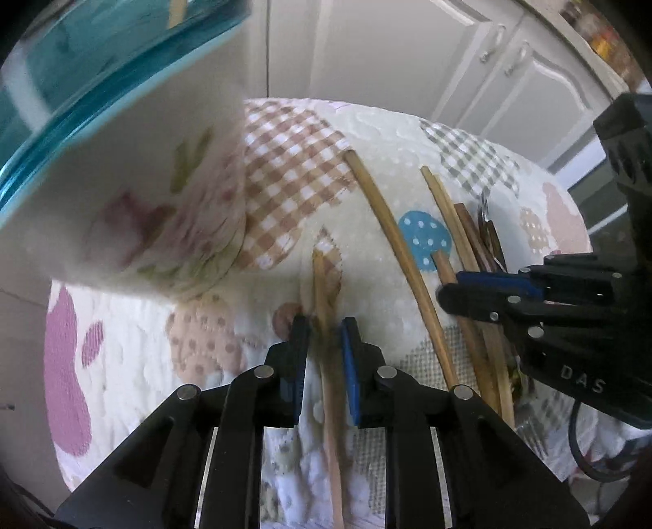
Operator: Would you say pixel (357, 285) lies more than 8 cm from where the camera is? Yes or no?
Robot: yes
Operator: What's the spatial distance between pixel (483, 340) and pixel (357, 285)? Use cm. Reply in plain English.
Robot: distance from pixel (483, 340) to pixel (357, 285) is roughly 9.1 cm
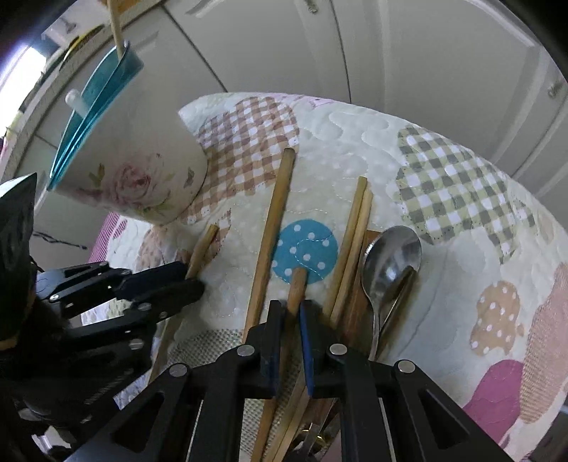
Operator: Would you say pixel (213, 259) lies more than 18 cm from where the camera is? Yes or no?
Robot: no
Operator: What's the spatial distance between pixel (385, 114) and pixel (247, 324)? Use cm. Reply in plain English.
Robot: distance from pixel (385, 114) to pixel (247, 324) is roughly 17.1 cm
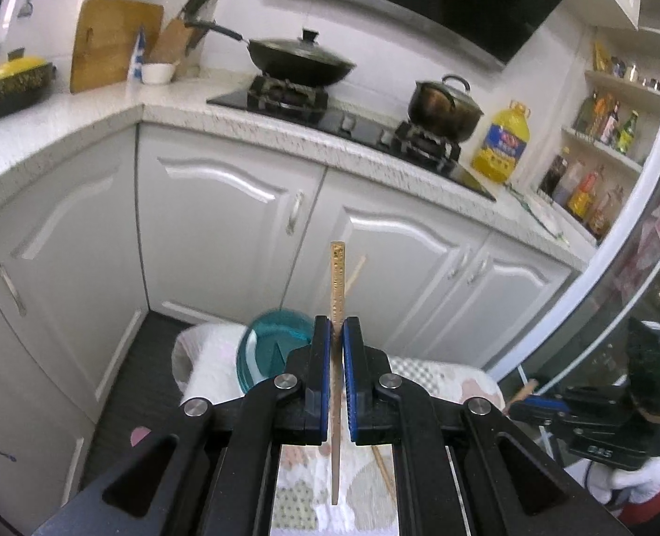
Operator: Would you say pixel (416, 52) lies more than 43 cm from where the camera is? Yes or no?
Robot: yes
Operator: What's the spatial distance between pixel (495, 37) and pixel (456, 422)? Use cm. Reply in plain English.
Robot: distance from pixel (495, 37) to pixel (456, 422) is roughly 113.8 cm
